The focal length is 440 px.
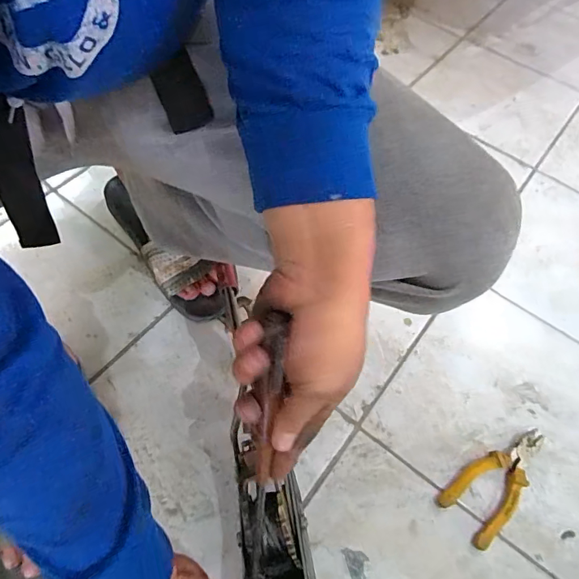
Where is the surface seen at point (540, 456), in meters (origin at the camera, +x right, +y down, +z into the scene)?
(0.320, 0.213, 0.561)

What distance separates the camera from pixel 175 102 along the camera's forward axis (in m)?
0.331

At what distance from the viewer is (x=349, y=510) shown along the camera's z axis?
0.515 m

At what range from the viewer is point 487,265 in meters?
0.291

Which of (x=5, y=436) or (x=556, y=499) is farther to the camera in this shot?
(x=556, y=499)

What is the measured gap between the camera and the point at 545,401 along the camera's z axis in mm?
597

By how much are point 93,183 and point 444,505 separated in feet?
2.265

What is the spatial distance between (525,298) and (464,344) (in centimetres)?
15.4

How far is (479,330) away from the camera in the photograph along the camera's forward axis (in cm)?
63.7

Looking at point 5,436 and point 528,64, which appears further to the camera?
point 528,64

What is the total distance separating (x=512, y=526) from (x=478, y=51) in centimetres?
99.3

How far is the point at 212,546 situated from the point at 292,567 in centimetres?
13.6

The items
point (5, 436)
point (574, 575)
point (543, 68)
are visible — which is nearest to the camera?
point (5, 436)

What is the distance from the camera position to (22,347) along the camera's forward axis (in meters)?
0.261

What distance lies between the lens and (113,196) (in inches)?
26.23

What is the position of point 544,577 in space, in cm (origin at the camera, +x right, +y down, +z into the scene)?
(28.8, 32.5, 49.6)

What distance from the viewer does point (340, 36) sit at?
0.240 m

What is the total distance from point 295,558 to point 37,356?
0.933 feet

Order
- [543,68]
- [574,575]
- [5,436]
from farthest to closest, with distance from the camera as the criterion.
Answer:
[543,68], [574,575], [5,436]

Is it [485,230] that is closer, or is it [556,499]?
[485,230]

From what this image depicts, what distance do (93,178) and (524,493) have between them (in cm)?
76.8

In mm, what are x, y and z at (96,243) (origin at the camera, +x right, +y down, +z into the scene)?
(-296, -71, 675)

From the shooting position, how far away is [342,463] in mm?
544
